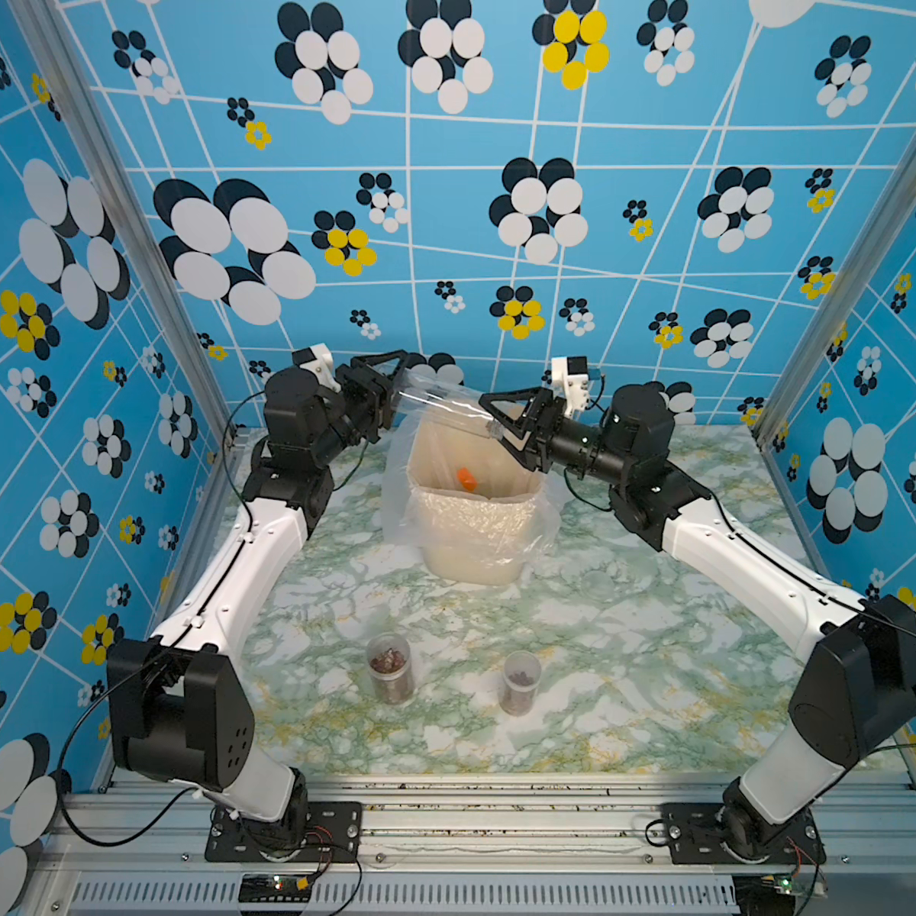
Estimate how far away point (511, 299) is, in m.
1.035
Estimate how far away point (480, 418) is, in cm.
70.0
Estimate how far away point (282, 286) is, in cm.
100.1
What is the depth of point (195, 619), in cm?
46.4
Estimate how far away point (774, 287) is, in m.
1.004
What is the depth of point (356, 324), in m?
1.070
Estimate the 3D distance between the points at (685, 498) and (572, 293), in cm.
55.9
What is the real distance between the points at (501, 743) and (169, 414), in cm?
82.7
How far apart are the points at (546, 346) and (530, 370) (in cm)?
6.1
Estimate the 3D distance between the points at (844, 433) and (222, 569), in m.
1.052
